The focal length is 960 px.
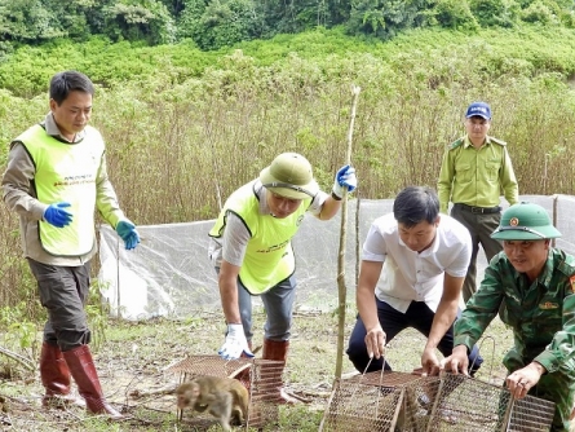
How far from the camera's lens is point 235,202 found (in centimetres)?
535

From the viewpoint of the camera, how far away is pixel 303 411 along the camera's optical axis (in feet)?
18.7

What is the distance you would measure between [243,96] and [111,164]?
88.6 inches

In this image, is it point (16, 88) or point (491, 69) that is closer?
point (491, 69)

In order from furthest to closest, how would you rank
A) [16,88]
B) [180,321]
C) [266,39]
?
[266,39] → [16,88] → [180,321]

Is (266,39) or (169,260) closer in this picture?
(169,260)

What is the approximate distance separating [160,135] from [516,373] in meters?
7.80

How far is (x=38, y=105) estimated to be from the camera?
1058 cm

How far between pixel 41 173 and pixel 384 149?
7585mm

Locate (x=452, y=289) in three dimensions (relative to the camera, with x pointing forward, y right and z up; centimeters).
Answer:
(521, 90, -40)

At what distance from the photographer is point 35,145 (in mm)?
5115

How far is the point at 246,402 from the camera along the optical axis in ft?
16.3

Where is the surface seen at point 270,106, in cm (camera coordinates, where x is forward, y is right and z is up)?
(1210, -21, 138)

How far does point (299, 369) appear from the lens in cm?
724

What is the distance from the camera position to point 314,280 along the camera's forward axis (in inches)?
404

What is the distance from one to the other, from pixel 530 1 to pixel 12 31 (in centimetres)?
1544

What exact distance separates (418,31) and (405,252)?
2039 cm

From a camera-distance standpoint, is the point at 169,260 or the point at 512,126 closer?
the point at 169,260

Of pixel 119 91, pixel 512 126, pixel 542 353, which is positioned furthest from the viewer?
pixel 512 126

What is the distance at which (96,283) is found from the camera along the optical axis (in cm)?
833

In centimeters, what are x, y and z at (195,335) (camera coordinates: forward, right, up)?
(873, -83, -108)

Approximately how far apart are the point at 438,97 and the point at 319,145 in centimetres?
183

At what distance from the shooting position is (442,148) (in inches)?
483
